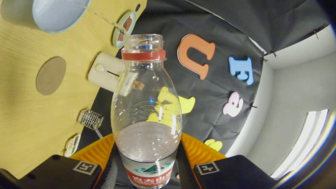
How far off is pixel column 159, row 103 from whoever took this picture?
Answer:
9.1 cm.
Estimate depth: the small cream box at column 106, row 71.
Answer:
39.8 cm.
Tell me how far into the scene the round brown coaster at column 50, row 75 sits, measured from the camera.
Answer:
20.3 cm.
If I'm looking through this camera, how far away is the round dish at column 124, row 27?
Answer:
44.6 cm.
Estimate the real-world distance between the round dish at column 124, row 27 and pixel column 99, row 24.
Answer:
17.4 cm.
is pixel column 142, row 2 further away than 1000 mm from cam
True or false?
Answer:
False.
